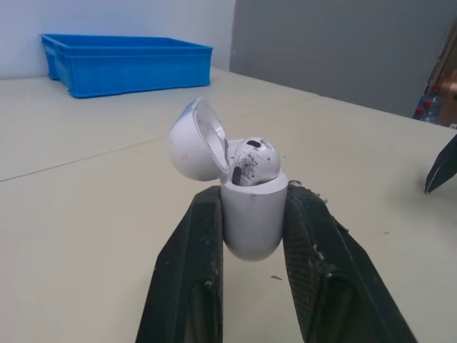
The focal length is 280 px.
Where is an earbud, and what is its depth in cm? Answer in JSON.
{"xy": [255, 166], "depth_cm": 7.7}
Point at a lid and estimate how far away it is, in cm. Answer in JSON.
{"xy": [197, 142], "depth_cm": 7.3}
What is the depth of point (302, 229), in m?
0.07
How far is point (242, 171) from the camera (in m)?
0.08
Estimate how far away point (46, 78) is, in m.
0.59
